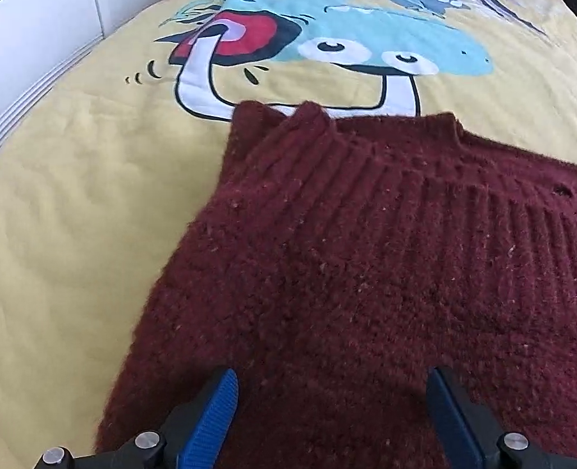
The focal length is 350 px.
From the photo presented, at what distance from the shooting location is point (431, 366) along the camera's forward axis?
0.12 meters

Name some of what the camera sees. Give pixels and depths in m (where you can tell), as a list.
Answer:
- maroon sweater (439, 284): 0.138 m
- bed (18, 295)

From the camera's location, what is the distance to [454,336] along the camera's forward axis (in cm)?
12.4

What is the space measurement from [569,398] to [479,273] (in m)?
0.07

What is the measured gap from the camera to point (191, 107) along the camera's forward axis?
1.029ft

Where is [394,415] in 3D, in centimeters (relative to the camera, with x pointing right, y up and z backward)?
(3.7, -6.4, -10.8)

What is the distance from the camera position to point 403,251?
0.491ft

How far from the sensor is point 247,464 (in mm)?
102

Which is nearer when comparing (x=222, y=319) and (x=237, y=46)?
(x=222, y=319)

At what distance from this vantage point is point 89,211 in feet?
0.79

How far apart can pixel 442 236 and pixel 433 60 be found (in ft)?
1.09

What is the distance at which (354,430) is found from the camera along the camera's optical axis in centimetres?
10.6

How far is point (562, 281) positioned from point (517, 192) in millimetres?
65

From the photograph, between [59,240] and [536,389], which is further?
[59,240]

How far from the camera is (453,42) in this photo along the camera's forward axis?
43.1cm

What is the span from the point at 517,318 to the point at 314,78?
0.30 metres

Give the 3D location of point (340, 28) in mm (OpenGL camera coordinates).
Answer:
(65, 307, -442)
